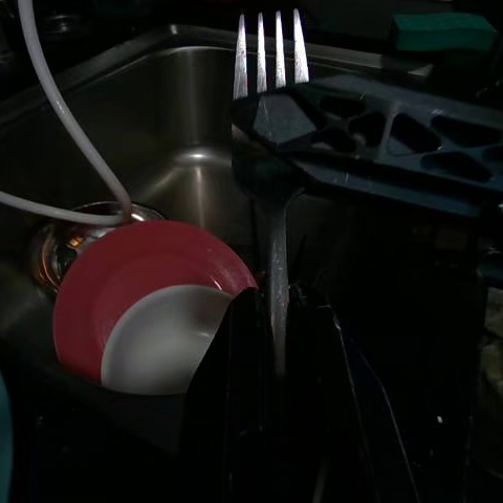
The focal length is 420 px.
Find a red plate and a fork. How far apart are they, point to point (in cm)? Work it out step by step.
Red plate: pixel (140, 259), depth ≈ 44.2 cm
Fork: pixel (264, 177), depth ≈ 9.3 cm
Offset in the image plane ≈ 11.4 cm
Depth offset = 44.2 - 9.3 = 34.9 cm
Total distance = √(offset in the image plane² + depth offset²) = √(11.4² + 34.9²) = 36.7 cm
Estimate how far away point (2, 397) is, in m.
0.182
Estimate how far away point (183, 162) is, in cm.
66.5
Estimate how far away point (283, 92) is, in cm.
9.1
